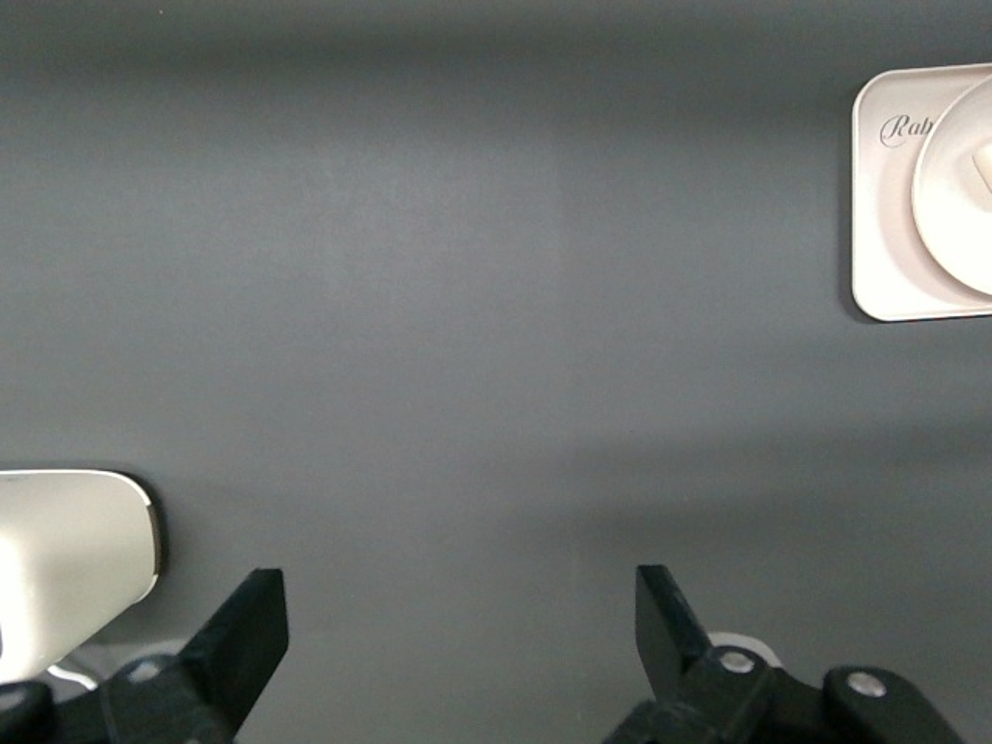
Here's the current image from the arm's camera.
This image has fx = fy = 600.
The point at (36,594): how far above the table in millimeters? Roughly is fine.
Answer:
~165 mm
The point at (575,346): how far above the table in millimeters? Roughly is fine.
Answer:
~0 mm
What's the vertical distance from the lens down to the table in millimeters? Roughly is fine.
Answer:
~566 mm
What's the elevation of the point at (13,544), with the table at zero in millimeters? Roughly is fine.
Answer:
~164 mm
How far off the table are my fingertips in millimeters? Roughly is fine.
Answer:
~409 mm
